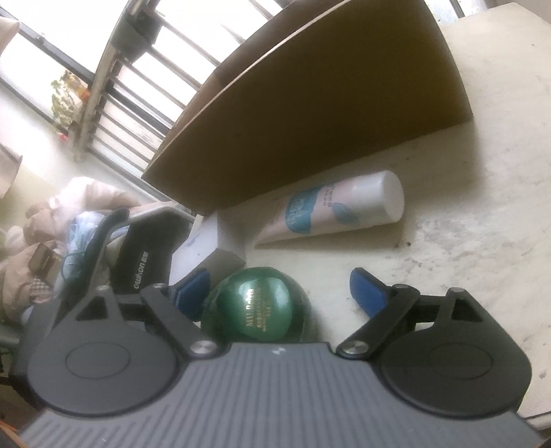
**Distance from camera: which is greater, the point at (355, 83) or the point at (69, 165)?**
point at (69, 165)

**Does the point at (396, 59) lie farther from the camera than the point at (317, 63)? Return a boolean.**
false

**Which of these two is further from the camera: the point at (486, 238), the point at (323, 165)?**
point at (323, 165)

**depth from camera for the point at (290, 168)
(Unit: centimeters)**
26.1

